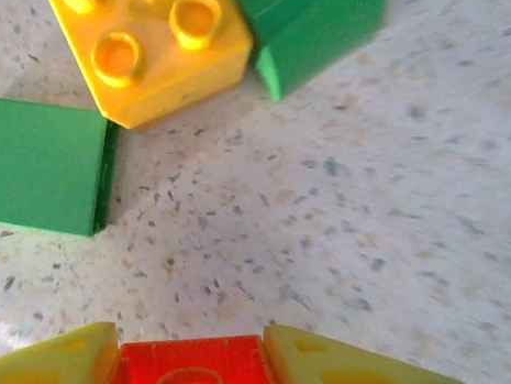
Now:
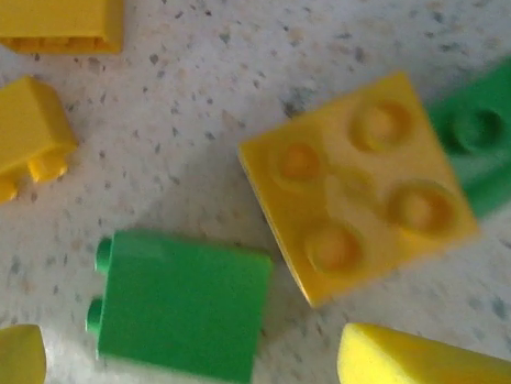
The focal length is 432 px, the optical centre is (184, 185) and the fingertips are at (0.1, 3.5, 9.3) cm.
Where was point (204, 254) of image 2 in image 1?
[42, 111]
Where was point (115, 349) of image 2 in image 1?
out of view
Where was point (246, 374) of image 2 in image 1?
[85, 224]
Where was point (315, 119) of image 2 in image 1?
out of view
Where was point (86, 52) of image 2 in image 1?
out of view
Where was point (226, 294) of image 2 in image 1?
[65, 148]
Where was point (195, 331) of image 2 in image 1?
[37, 186]
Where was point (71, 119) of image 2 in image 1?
out of view
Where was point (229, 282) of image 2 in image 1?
[64, 135]
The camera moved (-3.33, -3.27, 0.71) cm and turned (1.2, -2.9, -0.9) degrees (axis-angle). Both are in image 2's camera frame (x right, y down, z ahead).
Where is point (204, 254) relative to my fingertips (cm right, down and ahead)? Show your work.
In image 1: (42, 111)
Lens distortion: small
Without the rotation = (42, 111) rotated by (-1.2, 2.9, 0.9) degrees = (67, 119)
Disparity in x = 67 - 204 = -137 px
Pixels from centre = 67 - 184 = -117 px
Depth = (focal length · move right - pixels from centre · move ahead) / disparity = (432 · (-3.33) - (-117) · 0.71) / (-137) = (-1438.56 - (-83.07)) / (-137) = -1355.49 / (-137) = 9.9 cm
Right of the camera = (x - centre x) · depth / focal length = (204 - 184) · 9.9 / 432 = 0.5 cm
Down from the camera = (y - centre y) · depth / focal length = (254 - 185) · 9.9 / 432 = 1.6 cm
Offset = (right, down, depth) - fingertips = (0.5, 1.6, 9.9) - (0.1, 3.5, 9.3) = (0.4, -1.9, 0.6) cm
Would closing now pinch that exact spot? maybe
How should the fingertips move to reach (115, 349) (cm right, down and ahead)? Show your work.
In image 1: out of view, so can't triangulate
Depth by eye ≈ 10.4 cm
Right of the camera = (x - centre x) · depth / focal length = (115 - 184) · 10.4 / 432 = -1.7 cm
Down from the camera = (y - centre y) · depth / focal length = (349 - 185) · 10.4 / 432 = 3.9 cm
Offset = (right, down, depth) - fingertips = (-1.7, 3.9, 10.4) - (0.1, 3.5, 9.3) = (-1.8, 0.4, 1.1) cm
Would closing now pinch that exact spot? maybe
